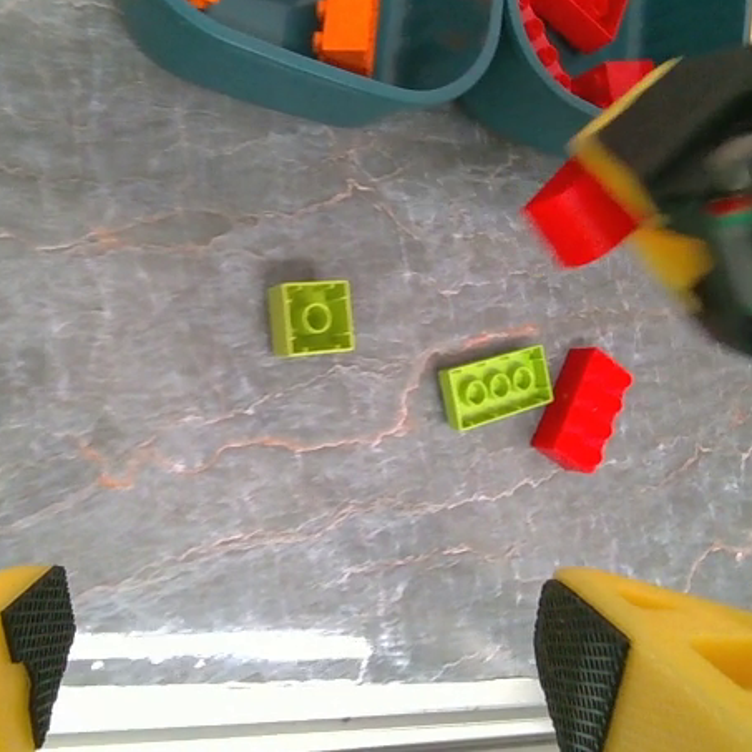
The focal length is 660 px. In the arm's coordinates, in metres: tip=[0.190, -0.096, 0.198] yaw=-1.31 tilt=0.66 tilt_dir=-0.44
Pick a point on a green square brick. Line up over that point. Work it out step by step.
Green square brick: pixel (309, 311)
Where the gripper would land: (102, 459)
Gap right in the image: about 0.088 m
Gap up in the image: about 0.061 m
Image right, in the arm's axes = (cos(yaw), sin(yaw)) = (cos(-1.31), sin(-1.31)) = (0.258, -0.966)
Image up, in the arm's axes = (-sin(yaw), cos(yaw)) = (0.966, 0.258)
Move = gap right * image right + gap up * image up = 0.088 * (0.258, -0.966) + 0.061 * (0.966, 0.258) = (0.082, -0.069) m
Target = tip + move = (0.190, -0.096) + (0.082, -0.069) = (0.272, -0.165) m
Distance to move = sqrt(0.082^2 + (-0.069)^2) = 0.107 m
Lined up already (within 0.02 m)? 0.107 >= 0.02, so no
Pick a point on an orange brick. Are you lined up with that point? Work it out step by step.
Orange brick: pixel (346, 39)
Where the gripper would land: (102, 459)
Gap right in the image: about 0.099 m
Gap up in the image: about 0.180 m
Image right, in the arm's axes = (cos(yaw), sin(yaw)) = (cos(-1.31), sin(-1.31)) = (0.258, -0.966)
Image up, in the arm's axes = (-sin(yaw), cos(yaw)) = (0.966, 0.258)
Move = gap right * image right + gap up * image up = 0.099 * (0.258, -0.966) + 0.180 * (0.966, 0.258) = (0.199, -0.049) m
Target = tip + move = (0.190, -0.096) + (0.199, -0.049) = (0.389, -0.145) m
Distance to move = sqrt(0.199^2 + (-0.049)^2) = 0.205 m
Lined up (within 0.02 m)? 0.205 >= 0.02, so no
